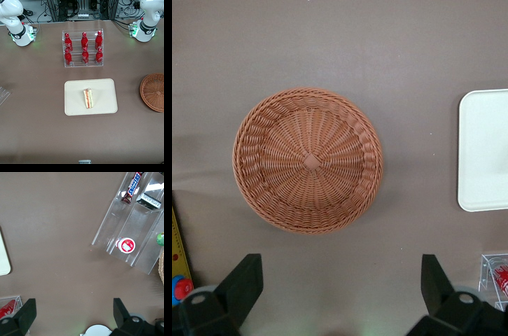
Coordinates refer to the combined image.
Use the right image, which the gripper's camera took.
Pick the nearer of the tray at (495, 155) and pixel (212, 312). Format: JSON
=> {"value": "pixel (212, 312)"}
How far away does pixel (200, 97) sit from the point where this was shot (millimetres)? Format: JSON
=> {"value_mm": 578}
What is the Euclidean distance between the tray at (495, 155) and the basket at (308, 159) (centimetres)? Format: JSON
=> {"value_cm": 40.9}
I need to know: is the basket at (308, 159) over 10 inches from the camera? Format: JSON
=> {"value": true}
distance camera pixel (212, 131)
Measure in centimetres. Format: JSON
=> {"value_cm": 59.2}
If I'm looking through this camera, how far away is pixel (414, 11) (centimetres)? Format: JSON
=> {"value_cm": 51.9}
